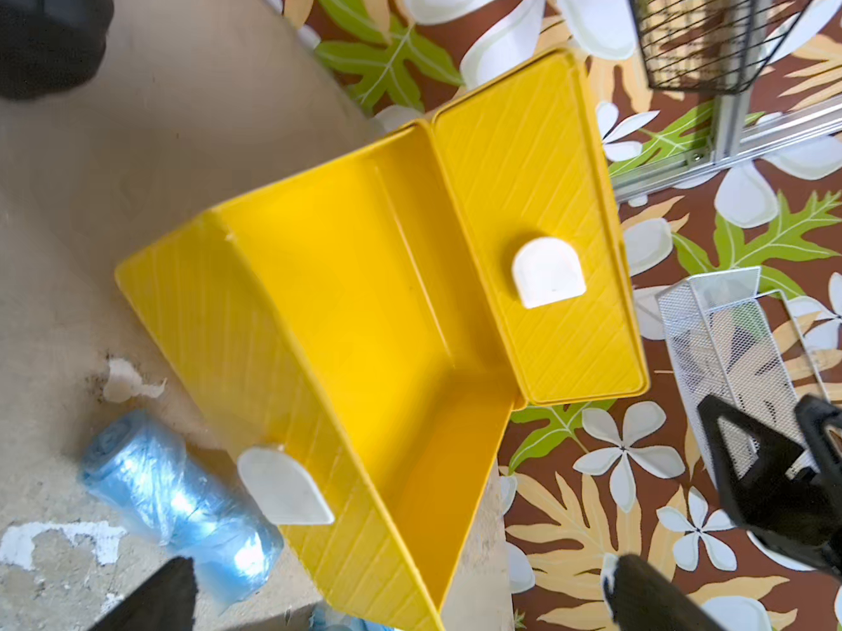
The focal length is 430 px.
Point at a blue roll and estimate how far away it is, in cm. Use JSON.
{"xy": [175, 503], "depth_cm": 19.2}
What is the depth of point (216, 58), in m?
0.310
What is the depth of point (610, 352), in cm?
25.4
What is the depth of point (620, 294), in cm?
23.7
